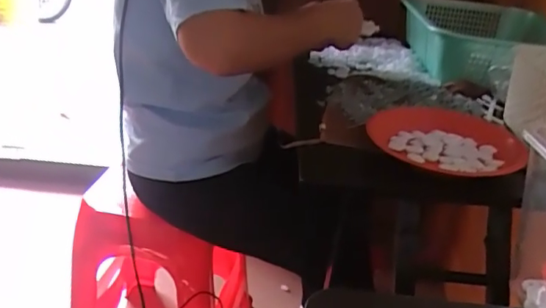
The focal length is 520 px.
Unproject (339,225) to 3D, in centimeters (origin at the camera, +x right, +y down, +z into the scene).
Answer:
(9.3, 10.0, 72.5)

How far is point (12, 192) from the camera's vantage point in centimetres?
179.3

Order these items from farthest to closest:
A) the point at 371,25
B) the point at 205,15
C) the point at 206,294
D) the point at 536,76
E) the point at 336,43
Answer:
the point at 371,25
the point at 206,294
the point at 336,43
the point at 536,76
the point at 205,15

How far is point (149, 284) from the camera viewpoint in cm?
145.6

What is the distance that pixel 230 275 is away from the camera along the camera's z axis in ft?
4.375

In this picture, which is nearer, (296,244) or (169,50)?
(169,50)

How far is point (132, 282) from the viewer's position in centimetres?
143.5

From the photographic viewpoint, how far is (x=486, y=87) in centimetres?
90.2

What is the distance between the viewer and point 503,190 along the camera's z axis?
628 mm

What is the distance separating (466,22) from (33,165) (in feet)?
5.036

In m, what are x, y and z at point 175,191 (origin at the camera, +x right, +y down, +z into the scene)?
(-0.163, 0.063, 0.862)

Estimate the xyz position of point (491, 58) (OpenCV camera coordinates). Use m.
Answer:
(0.373, -0.162, 0.895)

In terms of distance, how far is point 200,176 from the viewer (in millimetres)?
875

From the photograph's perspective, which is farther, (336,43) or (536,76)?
(336,43)

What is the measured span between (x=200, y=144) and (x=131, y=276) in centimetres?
70.3

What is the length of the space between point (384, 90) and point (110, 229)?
56.2cm

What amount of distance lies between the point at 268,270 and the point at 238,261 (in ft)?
0.812

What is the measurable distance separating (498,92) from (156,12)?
1.842 feet

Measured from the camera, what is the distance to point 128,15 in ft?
2.233

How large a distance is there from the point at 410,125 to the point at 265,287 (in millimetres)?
937

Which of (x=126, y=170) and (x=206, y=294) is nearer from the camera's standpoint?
(x=126, y=170)

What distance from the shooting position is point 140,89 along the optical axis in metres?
0.796

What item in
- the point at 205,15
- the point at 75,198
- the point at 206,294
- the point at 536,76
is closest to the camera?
the point at 205,15
